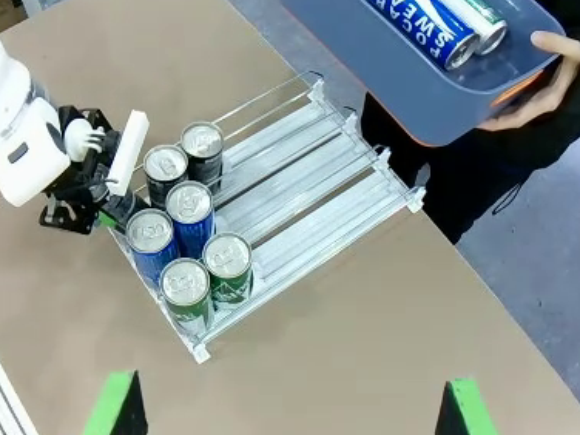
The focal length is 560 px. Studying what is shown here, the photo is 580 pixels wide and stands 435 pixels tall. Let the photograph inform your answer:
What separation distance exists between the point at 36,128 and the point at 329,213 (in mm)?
425

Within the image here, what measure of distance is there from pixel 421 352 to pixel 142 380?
13.93 inches

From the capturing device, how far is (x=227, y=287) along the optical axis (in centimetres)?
59.3

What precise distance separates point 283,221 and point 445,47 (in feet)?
1.063

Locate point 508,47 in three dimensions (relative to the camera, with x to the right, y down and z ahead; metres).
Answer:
(0.247, -0.194, 0.578)

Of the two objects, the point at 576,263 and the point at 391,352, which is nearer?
the point at 391,352

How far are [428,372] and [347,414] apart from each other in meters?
0.118

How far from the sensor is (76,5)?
900mm

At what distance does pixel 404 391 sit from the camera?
664mm

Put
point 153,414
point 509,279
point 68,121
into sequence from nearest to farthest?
point 68,121, point 153,414, point 509,279

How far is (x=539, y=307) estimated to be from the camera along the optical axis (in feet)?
5.629

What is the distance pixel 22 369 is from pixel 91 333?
10.5 centimetres

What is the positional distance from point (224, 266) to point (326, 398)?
22.1cm

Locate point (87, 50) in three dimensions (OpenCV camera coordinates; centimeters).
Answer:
(-33.6, -28.1, 85.6)

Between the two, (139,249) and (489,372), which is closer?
(139,249)

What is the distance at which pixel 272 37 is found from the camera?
2.050 meters

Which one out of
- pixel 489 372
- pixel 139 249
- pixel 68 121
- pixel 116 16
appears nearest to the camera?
pixel 68 121

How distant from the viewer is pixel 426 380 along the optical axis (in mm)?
671

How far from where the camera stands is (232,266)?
56.9 cm

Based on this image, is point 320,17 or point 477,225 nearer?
point 320,17

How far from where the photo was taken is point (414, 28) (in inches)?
21.83

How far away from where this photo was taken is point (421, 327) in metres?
0.700

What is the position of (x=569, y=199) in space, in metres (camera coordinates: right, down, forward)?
(1.044, -0.072, 1.896)
